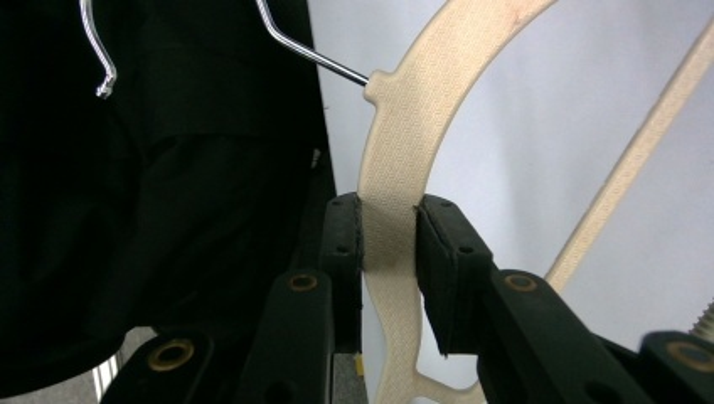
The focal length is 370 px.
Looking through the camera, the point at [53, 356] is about 10.4 in away.
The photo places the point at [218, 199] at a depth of 10.0 in.
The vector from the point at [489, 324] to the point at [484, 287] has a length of 0.3 in.
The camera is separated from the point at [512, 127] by 7.8 in.
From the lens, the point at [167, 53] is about 9.4 in away.
